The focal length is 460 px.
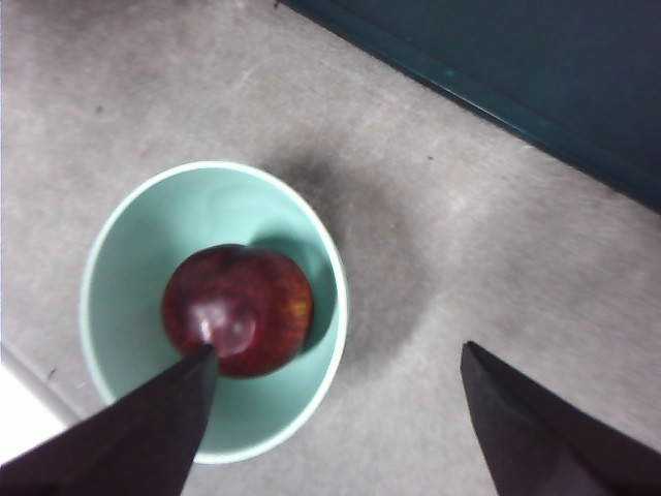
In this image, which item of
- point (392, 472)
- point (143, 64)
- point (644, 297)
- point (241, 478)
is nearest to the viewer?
point (644, 297)

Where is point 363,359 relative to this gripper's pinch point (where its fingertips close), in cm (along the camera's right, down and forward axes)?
(1.1, 2.5, 10.4)

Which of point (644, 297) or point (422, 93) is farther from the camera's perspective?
point (422, 93)

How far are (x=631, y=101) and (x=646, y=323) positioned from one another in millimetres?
94

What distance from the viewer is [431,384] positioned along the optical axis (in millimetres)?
218

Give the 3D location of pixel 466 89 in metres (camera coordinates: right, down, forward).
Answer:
(0.059, -0.072, 0.215)

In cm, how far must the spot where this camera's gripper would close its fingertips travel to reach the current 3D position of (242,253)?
9.0

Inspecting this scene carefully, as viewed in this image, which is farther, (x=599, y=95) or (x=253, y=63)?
(x=253, y=63)

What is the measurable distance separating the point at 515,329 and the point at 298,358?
0.330ft

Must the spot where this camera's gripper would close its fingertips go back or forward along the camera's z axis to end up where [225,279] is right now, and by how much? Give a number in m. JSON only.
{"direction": "forward", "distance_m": 0.063}

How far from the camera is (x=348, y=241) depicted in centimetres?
23.2

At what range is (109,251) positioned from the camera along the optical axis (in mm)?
209

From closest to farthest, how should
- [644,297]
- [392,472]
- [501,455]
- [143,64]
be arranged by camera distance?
[501,455] → [644,297] → [392,472] → [143,64]

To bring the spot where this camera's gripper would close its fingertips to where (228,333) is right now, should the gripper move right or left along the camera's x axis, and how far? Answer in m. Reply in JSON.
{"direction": "left", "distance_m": 0.043}

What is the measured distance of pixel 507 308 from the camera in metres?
0.211

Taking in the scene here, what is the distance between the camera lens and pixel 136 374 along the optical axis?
207 mm

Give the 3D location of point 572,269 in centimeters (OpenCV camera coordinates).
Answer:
(10.2, 1.0, 20.5)

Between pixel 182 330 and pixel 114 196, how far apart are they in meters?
0.128

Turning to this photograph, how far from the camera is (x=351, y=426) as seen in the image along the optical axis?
22.7 centimetres

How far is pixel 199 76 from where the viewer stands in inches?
10.24

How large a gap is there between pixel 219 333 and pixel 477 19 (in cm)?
18.3

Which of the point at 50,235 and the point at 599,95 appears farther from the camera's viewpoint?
the point at 50,235

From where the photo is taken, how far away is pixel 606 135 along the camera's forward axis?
201mm

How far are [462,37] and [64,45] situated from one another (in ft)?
0.780

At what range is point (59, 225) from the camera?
0.280 meters

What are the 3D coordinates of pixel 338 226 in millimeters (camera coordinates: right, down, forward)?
(0, -10, 234)
